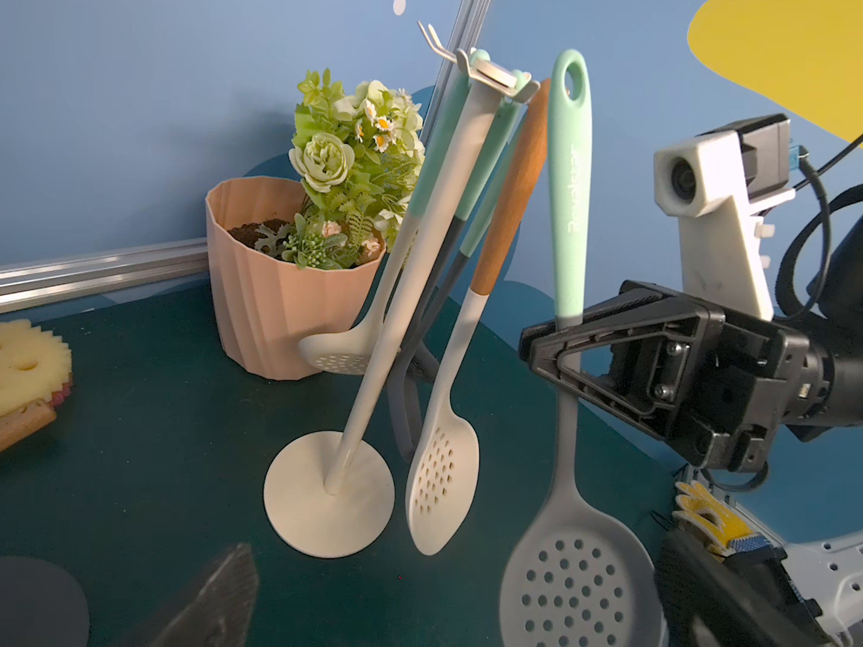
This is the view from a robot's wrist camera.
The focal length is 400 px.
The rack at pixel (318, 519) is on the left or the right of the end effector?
Left.
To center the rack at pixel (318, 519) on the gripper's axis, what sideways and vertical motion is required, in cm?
Left: 13.4cm / down: 26.4cm.
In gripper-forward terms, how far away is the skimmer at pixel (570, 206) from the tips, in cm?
12.4cm.
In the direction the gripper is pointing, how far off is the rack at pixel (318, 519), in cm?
21.6cm.
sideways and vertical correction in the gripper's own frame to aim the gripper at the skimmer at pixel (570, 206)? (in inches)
Right: 2.1in / up: 1.8in.
